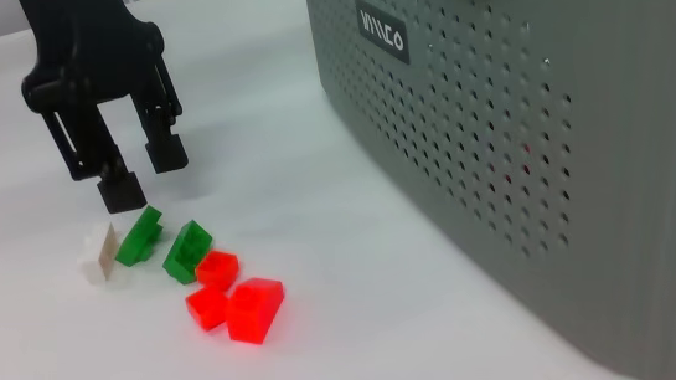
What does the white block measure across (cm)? 1.8 cm
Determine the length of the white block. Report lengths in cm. 3.6 cm
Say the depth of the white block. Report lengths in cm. 39.9 cm
